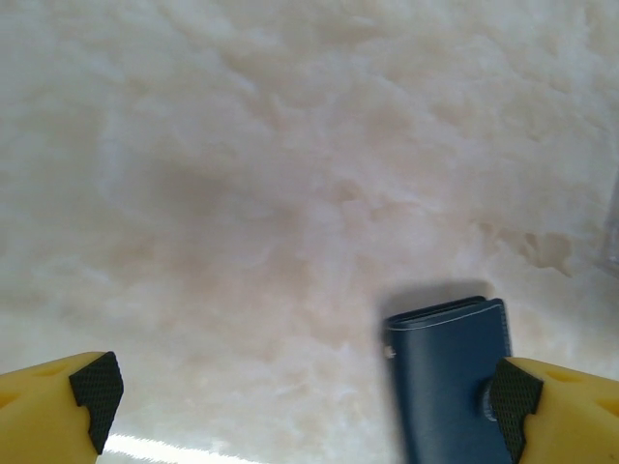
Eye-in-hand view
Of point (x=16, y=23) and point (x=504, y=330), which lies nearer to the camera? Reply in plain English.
Between point (x=16, y=23) and point (x=504, y=330), the one closer to the camera is point (x=16, y=23).

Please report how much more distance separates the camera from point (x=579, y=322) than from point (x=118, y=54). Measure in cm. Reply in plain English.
The camera's distance to point (x=579, y=322) is greater than its distance to point (x=118, y=54) by 6.5 centimeters.

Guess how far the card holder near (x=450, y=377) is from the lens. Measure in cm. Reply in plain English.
The camera sees the card holder near (x=450, y=377) at a depth of 20.0 centimeters.

